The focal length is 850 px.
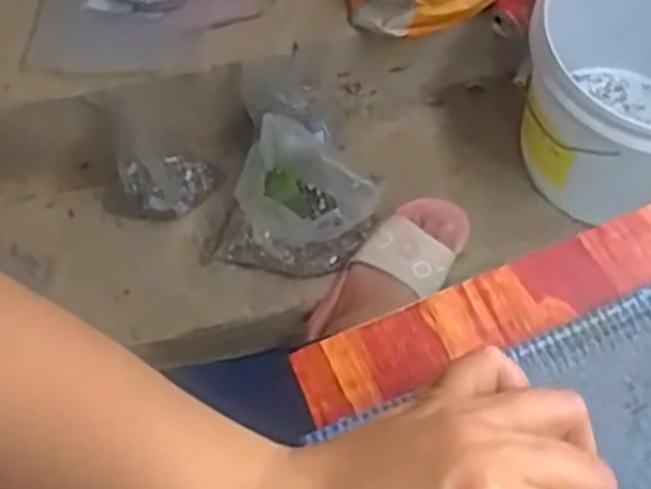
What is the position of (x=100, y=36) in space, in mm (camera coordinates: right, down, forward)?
(-274, -255, 1021)

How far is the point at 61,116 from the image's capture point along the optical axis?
1.033m

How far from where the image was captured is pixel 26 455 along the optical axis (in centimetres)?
31.1

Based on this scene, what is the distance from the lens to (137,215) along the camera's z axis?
109.4 centimetres

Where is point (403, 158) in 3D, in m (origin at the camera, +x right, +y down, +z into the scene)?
(0.102, -0.115, 1.116)

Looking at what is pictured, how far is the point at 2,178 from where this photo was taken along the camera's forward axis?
3.680 ft

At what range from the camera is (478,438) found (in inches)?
10.95

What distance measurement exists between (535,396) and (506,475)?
0.140 ft

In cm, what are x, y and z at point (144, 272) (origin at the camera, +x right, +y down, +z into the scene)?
(-22.4, 3.1, 107.4)

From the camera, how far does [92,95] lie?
1.003m

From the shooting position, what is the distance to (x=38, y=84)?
100.4cm

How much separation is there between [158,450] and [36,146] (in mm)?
868

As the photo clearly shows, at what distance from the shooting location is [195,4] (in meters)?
1.003

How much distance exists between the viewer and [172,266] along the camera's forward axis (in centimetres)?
107.3

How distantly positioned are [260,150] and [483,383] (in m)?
0.722
